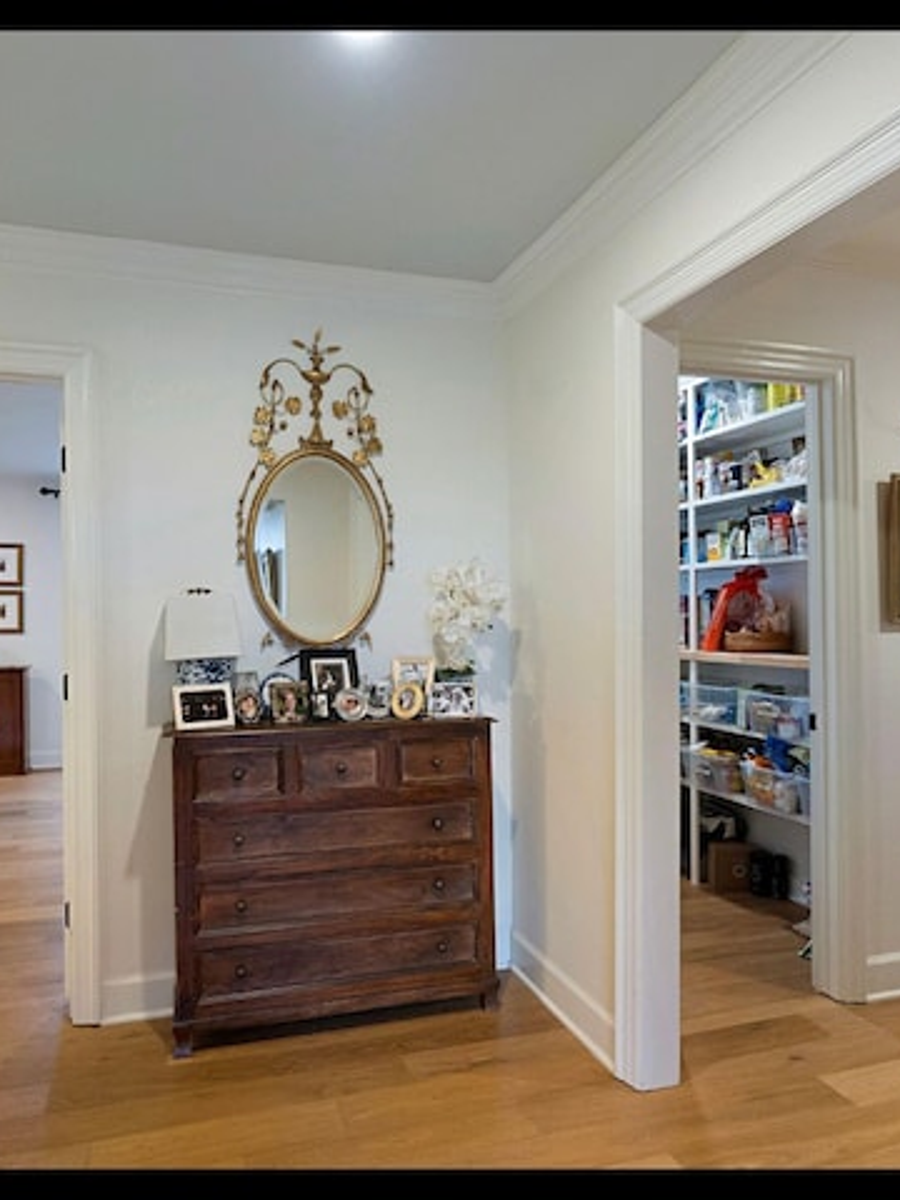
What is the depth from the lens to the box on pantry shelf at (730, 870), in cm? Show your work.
Edge pixels: (728, 840), (728, 894)
Real span across the line of sight ≈ 25.0 cm
Span in the image = 894 − 840 = 54 px
Focal length ≈ 810 px
Distance = focal length × real span ÷ span in the image = 810 × 25.0 ÷ 54 = 375.0 cm
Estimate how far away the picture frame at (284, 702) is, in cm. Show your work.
Edge pixels: (284, 676), (284, 724)
Real span across the line of sight ≈ 15.0 cm
Span in the image = 724 − 676 = 48 px
Distance = focal length × real span ÷ span in the image = 810 × 15.0 ÷ 48 = 253.1 cm
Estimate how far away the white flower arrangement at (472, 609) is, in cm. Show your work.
Edge pixels: (471, 560), (471, 671)
Real span across the line of sight ≈ 37.2 cm
Span in the image = 671 − 560 = 111 px
Distance = focal length × real span ÷ span in the image = 810 × 37.2 ÷ 111 = 271.5 cm
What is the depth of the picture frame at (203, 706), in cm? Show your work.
Edge pixels: (172, 707), (234, 707)
Real span across the line of sight ≈ 18.8 cm
Span in the image = 234 − 172 = 62 px
Distance = focal length × real span ÷ span in the image = 810 × 18.8 ÷ 62 = 245.6 cm
